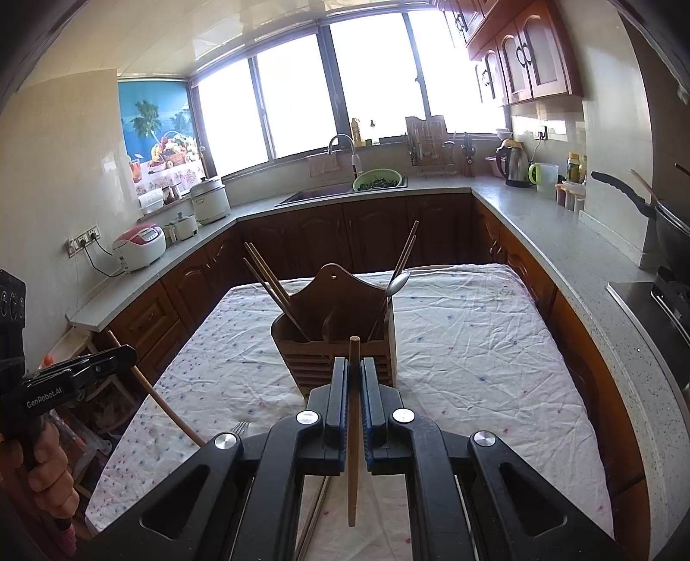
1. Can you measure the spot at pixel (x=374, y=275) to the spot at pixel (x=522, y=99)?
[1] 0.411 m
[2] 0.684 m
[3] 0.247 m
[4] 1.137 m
4
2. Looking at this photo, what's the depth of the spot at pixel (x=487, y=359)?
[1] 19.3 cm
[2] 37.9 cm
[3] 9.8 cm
2
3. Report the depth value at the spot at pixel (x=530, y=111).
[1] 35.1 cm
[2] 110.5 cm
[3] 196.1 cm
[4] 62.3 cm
2
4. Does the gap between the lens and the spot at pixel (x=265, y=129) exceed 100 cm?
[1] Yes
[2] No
1
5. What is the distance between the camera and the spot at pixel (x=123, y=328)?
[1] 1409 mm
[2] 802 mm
2
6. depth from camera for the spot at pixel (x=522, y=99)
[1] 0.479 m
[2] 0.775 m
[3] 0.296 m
2
